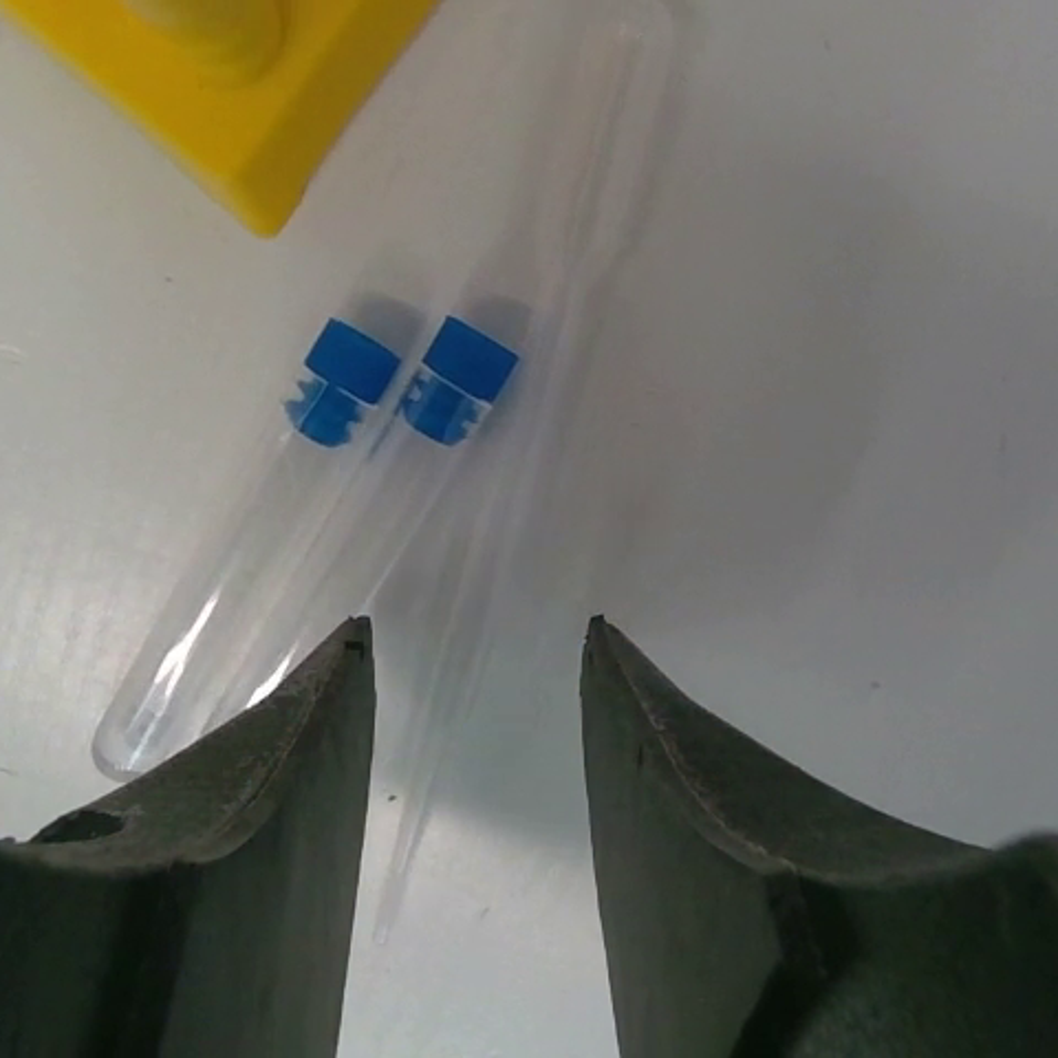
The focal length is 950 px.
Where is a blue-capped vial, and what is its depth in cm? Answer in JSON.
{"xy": [353, 369], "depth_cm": 14.2}
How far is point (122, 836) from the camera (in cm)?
7.0
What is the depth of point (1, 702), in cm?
16.3
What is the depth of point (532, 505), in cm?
15.2
